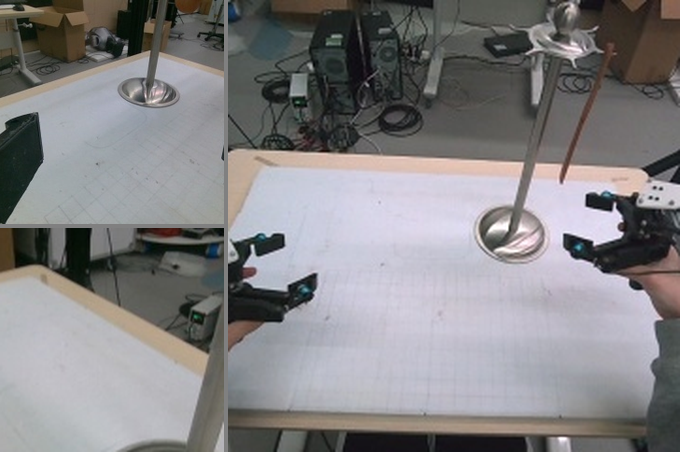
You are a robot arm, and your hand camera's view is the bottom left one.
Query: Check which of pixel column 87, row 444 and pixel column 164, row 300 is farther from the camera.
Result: pixel column 164, row 300
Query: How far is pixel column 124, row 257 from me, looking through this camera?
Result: 300.4 cm
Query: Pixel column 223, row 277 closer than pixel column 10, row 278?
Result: no
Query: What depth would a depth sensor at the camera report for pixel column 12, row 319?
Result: 58.2 cm
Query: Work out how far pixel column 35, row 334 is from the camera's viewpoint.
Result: 54.1 cm
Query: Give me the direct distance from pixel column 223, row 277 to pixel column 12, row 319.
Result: 230.8 cm
